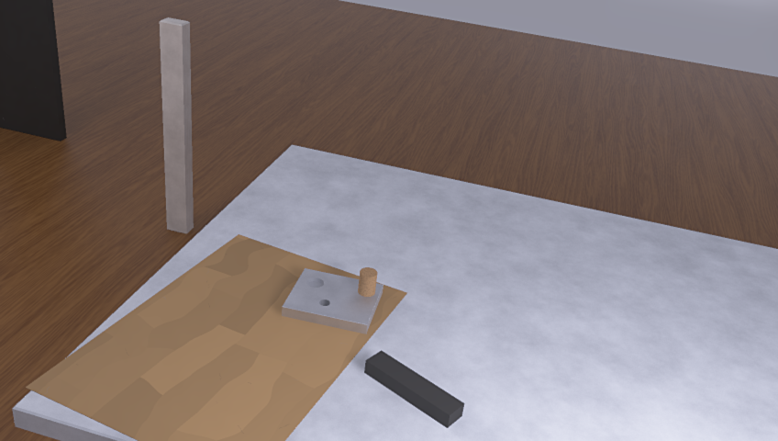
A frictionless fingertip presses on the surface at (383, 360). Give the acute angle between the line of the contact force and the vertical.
0 deg

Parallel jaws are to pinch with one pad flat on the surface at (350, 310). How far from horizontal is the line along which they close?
90 deg

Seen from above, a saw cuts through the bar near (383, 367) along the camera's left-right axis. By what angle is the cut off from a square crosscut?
53 deg

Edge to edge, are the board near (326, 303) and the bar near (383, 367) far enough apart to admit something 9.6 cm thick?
no

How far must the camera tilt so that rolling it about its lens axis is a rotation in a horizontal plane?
61 deg

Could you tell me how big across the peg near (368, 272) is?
2.4 cm

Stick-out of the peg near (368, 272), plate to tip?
3.1 cm

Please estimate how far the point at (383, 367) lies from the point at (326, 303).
15.2 cm

